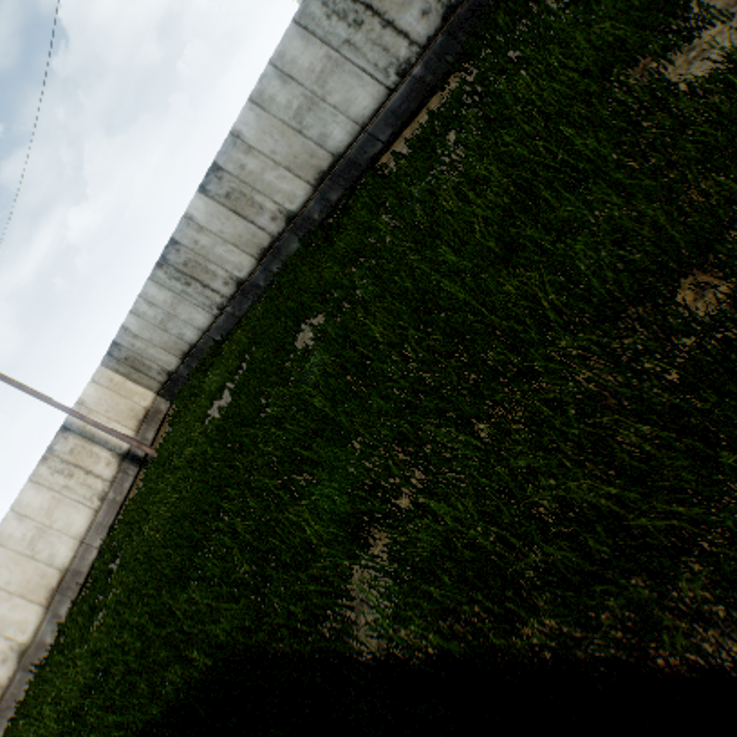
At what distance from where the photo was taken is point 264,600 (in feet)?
22.1

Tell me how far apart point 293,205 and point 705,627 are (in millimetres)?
15283

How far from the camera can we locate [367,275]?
9.77 m

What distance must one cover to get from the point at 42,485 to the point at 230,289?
1076 cm

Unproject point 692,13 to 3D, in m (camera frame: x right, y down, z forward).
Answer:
(3.05, -3.38, 5.53)

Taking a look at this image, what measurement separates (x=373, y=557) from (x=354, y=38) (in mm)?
11727

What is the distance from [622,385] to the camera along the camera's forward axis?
4.30 metres

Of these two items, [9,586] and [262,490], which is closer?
[262,490]

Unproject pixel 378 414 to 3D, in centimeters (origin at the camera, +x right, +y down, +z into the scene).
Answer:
(8, 50, 680)

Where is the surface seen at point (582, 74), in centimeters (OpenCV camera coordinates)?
(265, -368, 720)

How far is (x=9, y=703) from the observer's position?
18.7 m

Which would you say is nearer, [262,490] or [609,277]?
[609,277]

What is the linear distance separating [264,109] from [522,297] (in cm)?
1157

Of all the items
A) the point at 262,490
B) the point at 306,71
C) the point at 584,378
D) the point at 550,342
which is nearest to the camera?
the point at 584,378

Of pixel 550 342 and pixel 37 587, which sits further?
pixel 37 587

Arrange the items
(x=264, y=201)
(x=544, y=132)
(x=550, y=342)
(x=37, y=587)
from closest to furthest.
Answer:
(x=550, y=342), (x=544, y=132), (x=264, y=201), (x=37, y=587)

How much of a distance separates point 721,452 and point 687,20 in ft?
15.2

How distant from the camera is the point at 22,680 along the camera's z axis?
19086 millimetres

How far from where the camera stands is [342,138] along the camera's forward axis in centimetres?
1480

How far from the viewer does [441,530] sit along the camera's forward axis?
4.93 m

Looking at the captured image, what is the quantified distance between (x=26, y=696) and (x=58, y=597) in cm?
358

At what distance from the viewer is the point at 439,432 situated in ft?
18.9

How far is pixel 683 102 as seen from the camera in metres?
5.02
